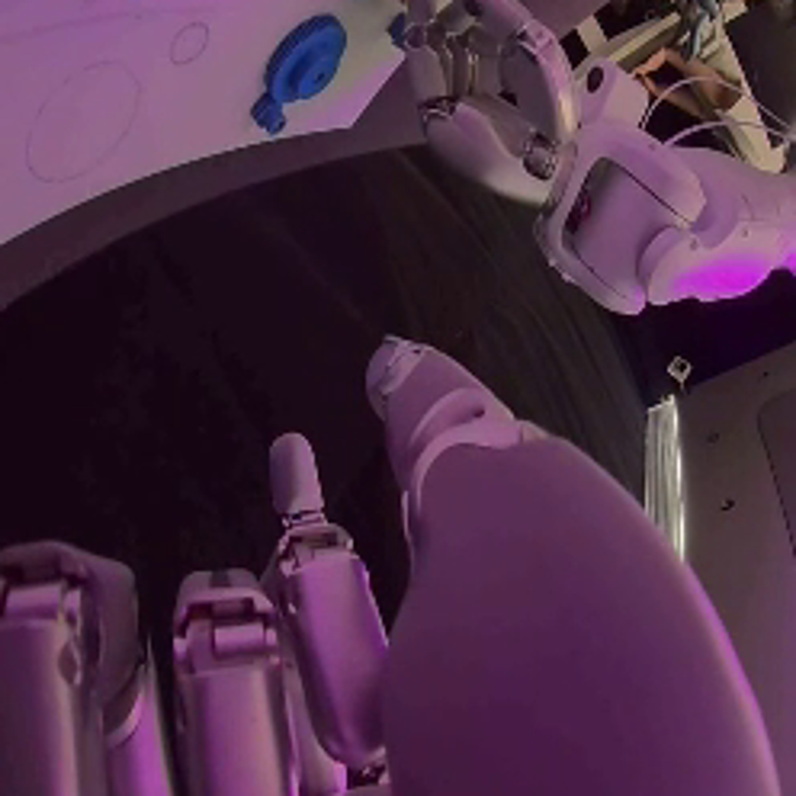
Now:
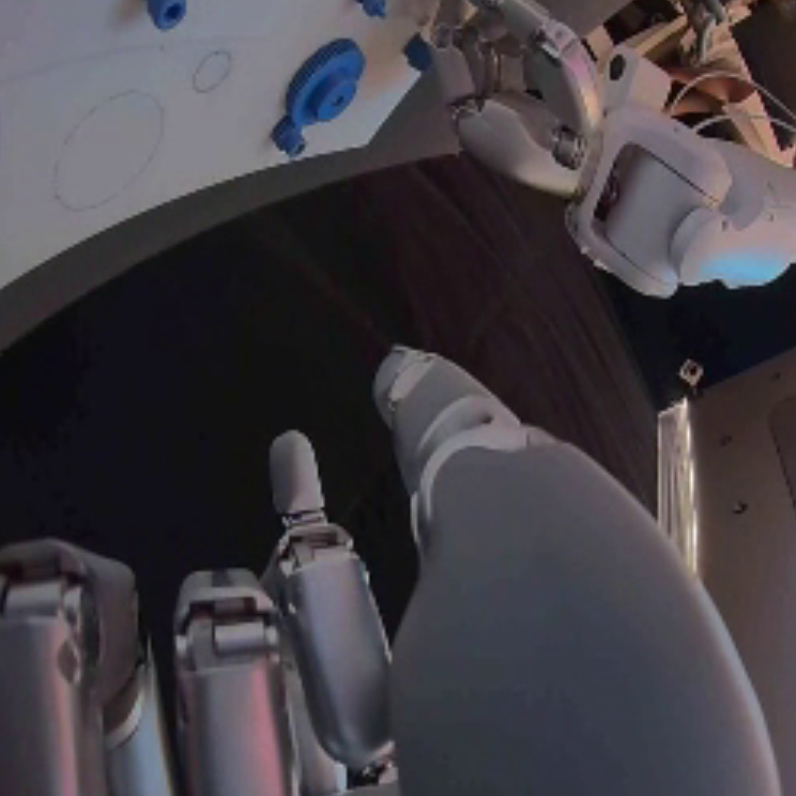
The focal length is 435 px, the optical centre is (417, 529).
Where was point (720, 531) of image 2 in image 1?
[707, 528]
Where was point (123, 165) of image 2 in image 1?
[98, 137]
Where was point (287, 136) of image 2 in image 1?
[267, 113]
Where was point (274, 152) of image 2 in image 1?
[254, 129]
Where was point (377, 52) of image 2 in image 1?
[359, 30]
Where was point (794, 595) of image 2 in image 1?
[780, 592]
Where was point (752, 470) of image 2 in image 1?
[740, 467]
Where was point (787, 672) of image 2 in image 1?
[774, 669]
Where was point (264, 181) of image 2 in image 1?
[245, 159]
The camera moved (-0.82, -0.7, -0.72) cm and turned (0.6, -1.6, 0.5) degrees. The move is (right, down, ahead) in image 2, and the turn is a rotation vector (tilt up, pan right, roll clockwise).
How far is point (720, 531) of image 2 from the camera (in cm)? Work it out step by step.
In image 1: (707, 528)
Lens distortion: too large to triangulate
Estimated depth ≈ 184.4 cm
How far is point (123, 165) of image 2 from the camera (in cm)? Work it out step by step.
In image 1: (98, 137)
Lens distortion: too large to triangulate
Estimated depth ≈ 17.1 cm
